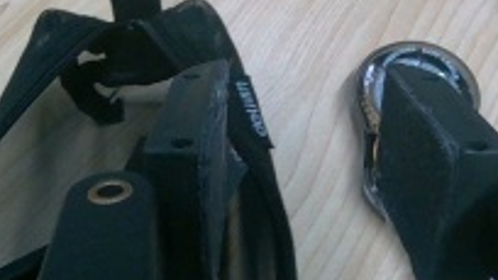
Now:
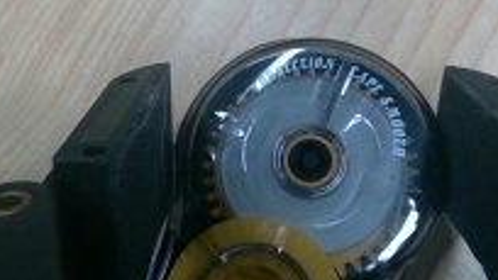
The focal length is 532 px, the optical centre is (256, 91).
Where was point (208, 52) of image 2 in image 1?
[362, 55]
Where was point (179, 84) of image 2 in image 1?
[349, 69]
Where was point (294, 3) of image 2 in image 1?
[404, 34]
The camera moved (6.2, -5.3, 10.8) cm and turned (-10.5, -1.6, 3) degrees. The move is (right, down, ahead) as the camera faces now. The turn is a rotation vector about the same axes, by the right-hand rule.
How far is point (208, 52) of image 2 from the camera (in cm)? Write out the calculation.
Match in image 1: (362, 55)
Lens distortion: small
With the camera's turn undone = (362, 55) rotated by (10.5, 1.6, -3) degrees = (376, -52)
Shift in x = 376 - 208 = 168 px
Pixels from centre = 376 - 256 = 120 px
Depth = (focal length · move right - pixels from centre · move ahead) / shift = (532 · 6.2 - 120 · 10.8) / 168 = (3298.4 - 1296) / 168 = 2002.4 / 168 = 11.9 cm
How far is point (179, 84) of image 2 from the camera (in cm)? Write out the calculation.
Match in image 1: (349, 69)
Lens distortion: small
With the camera's turn undone = (349, 69) rotated by (10.5, 1.6, -3) degrees = (363, -36)
Shift in x = 363 - 179 = 184 px
Pixels from centre = 363 - 256 = 107 px
Depth = (focal length · move right - pixels from centre · move ahead) / shift = (532 · 6.2 - 107 · 10.8) / 184 = (3298.4 - 1155.6) / 184 = 2142.8 / 184 = 11.6 cm
